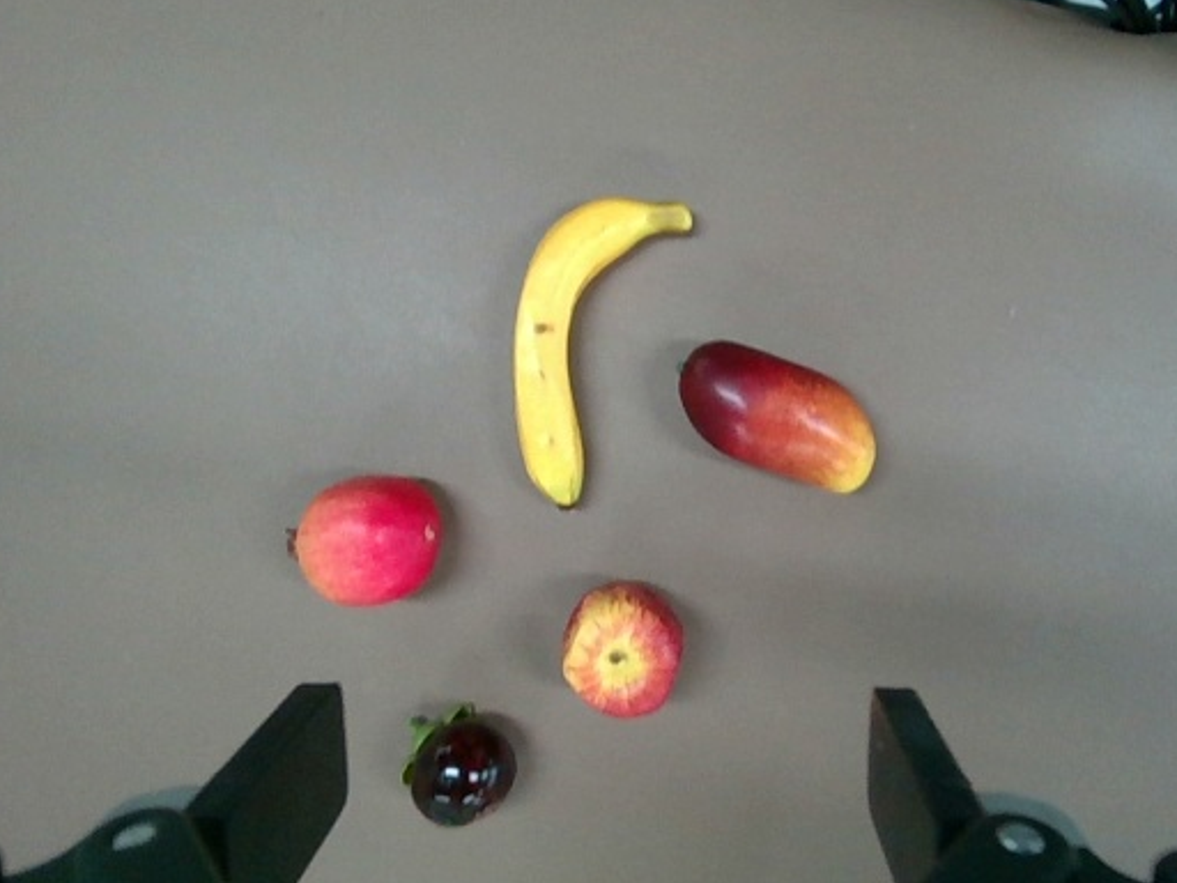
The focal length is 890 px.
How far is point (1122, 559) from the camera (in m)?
0.543
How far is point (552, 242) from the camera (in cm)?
52.0
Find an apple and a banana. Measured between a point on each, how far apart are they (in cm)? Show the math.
Apple: at (621, 638), depth ≈ 48.8 cm
Banana: at (596, 231), depth ≈ 52.1 cm
Difference across the image ≈ 22.9 cm
Depth difference = 52.1 − 48.8 = 3.3 cm
Straight-line distance = √(difference across the image² + depth difference²) = √(22.9² + 3.3²) = 23.1 cm
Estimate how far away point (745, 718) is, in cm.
54.9
